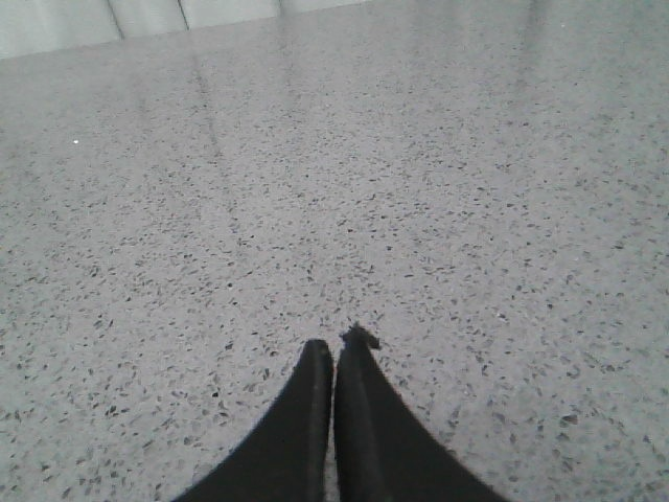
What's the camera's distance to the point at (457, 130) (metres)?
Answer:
~0.296 metres
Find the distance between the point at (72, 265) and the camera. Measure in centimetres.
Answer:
~23.4 centimetres
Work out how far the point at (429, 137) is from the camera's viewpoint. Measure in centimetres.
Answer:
~29.3 centimetres
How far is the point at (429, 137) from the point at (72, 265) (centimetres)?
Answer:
~19.4 centimetres
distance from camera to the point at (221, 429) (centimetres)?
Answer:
~15.5 centimetres
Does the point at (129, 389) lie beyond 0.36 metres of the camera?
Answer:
no
